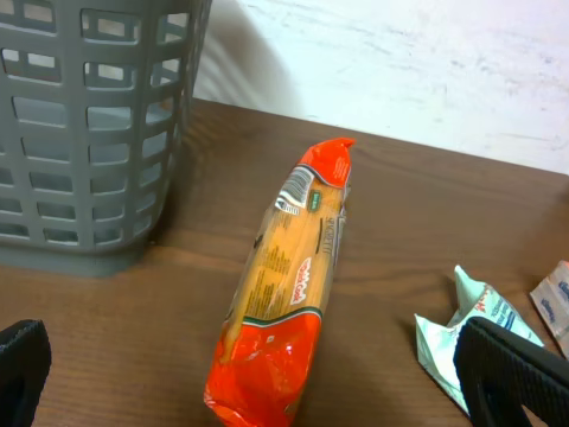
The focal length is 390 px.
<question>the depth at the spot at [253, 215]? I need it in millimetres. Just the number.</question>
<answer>389</answer>
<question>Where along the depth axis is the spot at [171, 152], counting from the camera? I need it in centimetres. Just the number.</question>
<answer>24.8</answer>
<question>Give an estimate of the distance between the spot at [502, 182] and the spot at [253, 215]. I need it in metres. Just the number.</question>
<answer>0.414</answer>
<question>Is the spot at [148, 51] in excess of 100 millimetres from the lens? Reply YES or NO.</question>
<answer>YES</answer>
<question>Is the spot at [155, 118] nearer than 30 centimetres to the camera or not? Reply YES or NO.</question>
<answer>YES</answer>
